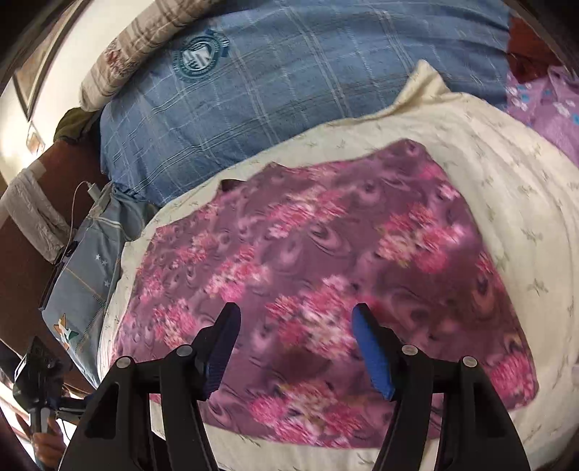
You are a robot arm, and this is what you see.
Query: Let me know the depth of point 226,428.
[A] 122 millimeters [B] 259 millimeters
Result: A
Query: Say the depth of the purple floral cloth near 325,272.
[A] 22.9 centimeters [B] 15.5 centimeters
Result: B
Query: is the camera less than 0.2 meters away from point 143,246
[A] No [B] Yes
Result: A
